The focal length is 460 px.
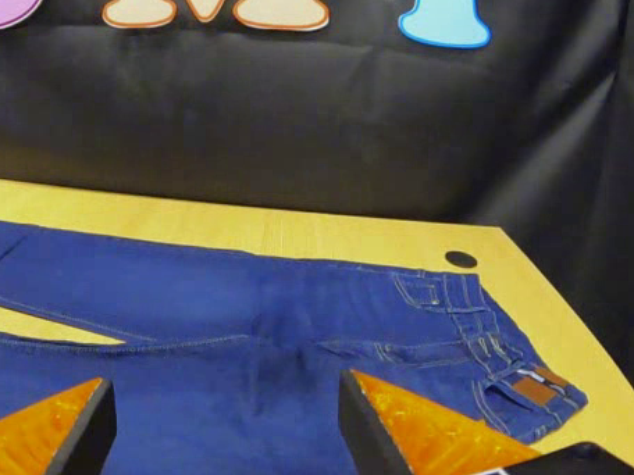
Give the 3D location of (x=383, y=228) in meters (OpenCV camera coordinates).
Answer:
(0.122, -0.017, 0.815)

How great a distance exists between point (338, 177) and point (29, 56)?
0.63m

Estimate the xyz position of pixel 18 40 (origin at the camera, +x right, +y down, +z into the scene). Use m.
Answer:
(-0.522, -0.396, 0.594)

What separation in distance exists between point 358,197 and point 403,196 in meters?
0.10

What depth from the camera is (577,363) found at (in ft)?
1.55

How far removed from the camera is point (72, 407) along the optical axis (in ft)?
0.36

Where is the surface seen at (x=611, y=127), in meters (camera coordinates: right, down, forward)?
(0.697, -0.254, 0.843)

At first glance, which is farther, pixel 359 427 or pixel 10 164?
pixel 10 164

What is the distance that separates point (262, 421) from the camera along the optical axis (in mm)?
353

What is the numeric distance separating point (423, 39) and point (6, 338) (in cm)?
82.2

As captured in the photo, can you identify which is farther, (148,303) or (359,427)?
(148,303)

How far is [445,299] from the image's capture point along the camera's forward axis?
579 millimetres

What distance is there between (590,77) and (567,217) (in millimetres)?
361

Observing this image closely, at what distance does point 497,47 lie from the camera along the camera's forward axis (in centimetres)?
75.6

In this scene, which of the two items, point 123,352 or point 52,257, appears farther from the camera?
point 52,257

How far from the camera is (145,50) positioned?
65.8cm

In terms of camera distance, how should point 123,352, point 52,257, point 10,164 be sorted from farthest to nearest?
point 10,164 → point 52,257 → point 123,352

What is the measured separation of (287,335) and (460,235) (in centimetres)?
48.0

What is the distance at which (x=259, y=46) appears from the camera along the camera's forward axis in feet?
2.27

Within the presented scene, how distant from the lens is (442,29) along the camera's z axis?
2.380 ft

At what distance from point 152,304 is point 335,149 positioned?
0.48 m

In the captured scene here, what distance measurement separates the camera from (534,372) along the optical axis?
1.417 feet

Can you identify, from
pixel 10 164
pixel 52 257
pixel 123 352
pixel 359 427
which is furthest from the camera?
pixel 10 164
